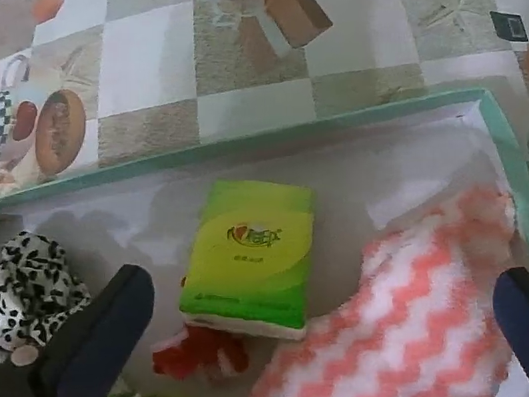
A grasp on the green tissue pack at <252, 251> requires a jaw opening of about 47 mm.
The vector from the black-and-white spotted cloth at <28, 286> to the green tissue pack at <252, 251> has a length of 110 mm.
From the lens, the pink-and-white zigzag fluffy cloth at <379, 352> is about 128 mm away.
